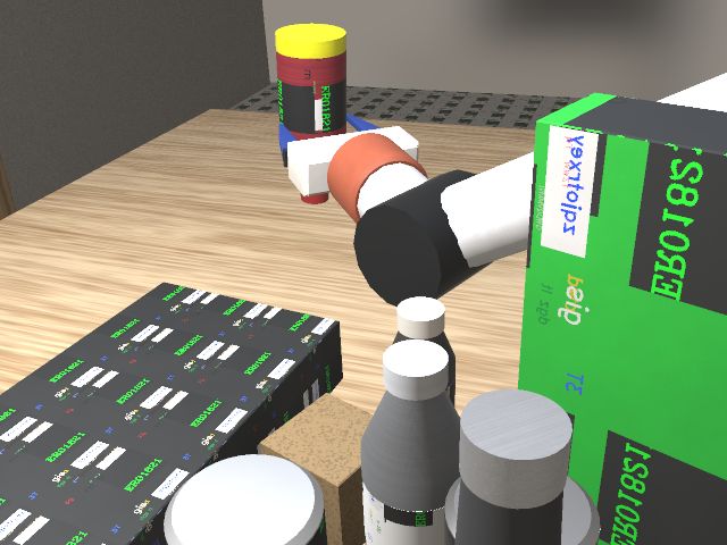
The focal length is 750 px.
Is the distance from the camera to the point at (308,430) greater than the distance to the bottle at (311,83)?
[A] Yes [B] No
B
How much further from the camera does the point at (151,513) appear to be than the point at (446,438)?
[A] 134 mm [B] 71 mm
B
How far is the point at (610,328) from me, looking through this camera?
[A] 665 mm [B] 467 mm [C] 328 mm [D] 230 mm
C
Which is further off, the point at (107,479) or the point at (563,228)?
[A] the point at (107,479) [B] the point at (563,228)
A
Let me check the distance from the point at (308,430) to the point at (563,228).
[A] 59 mm [B] 113 mm [C] 218 mm
C
For the log: distance between the bottle at (311,83) and the point at (610,328)?
[A] 446 mm [B] 655 mm
A
please estimate depth for the point at (422,450)
[A] 531 mm [B] 341 mm
B
